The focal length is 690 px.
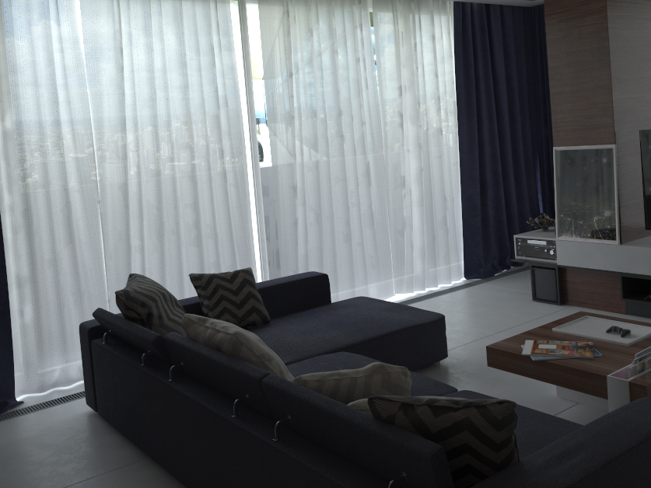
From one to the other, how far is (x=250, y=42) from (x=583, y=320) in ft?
10.1

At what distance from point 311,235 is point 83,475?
2625 millimetres

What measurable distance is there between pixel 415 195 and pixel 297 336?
250 cm

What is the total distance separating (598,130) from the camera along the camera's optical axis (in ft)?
15.9

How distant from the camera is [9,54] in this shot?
3.93m

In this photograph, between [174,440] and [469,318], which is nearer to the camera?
[174,440]

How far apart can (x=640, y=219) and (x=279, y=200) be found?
263 cm

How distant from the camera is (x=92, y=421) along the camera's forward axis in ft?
12.5

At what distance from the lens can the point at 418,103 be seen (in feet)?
19.2

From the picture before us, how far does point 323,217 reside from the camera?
5422mm

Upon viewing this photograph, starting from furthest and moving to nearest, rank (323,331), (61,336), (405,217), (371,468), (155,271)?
1. (405,217)
2. (155,271)
3. (61,336)
4. (323,331)
5. (371,468)

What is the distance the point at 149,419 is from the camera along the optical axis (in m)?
3.17

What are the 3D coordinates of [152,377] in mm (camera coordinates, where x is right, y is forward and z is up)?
(-760, 3084, -579)

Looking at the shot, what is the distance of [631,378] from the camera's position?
2872 mm

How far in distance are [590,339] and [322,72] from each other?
2896mm

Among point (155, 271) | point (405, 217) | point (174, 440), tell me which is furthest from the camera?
point (405, 217)

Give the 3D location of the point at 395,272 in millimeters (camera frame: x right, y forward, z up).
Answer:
(594, 5900, -236)

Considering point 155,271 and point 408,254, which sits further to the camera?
point 408,254

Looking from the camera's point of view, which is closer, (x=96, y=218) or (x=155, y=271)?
(x=96, y=218)

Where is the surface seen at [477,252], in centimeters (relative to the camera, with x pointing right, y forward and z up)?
(141, 645, -8)

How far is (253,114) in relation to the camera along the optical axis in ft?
16.7

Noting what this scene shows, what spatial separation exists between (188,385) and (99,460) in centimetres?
76

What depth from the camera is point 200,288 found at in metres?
4.10
